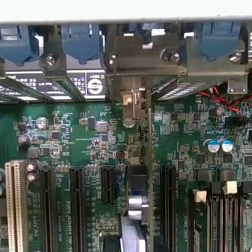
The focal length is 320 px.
nearer of point (166, 65) and the green motherboard at (95, 146) = point (166, 65)
point (121, 160) distance from viewpoint = 8.5 in
distance from camera to point (0, 162) = 8.3 in
distance from camera to point (118, 127) = 8.5 in
camera depth of point (17, 234) = 7.9 in
